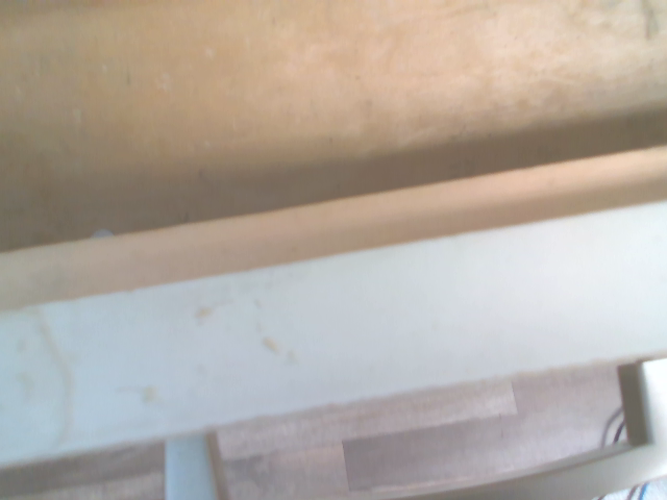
The spot at pixel (429,471) is how far from the camera?
=> 88.5 centimetres.
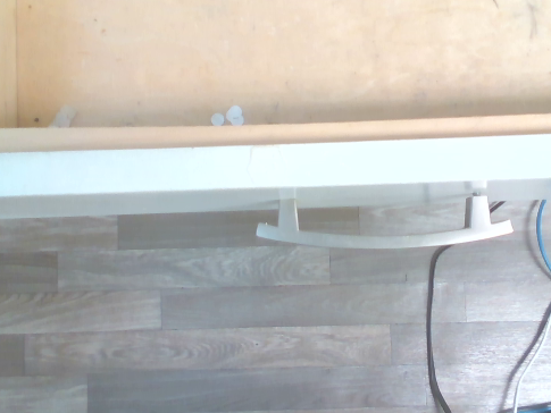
The spot at pixel (439,256) is how far from the camera?
=> 107.4 centimetres.
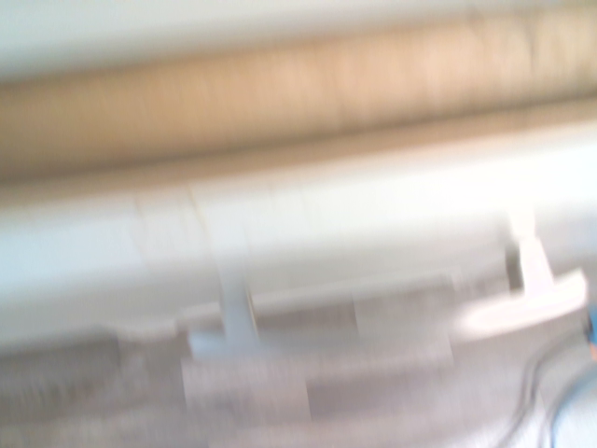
The spot at pixel (450,341) is how far from the camera?
=> 91.8 centimetres.
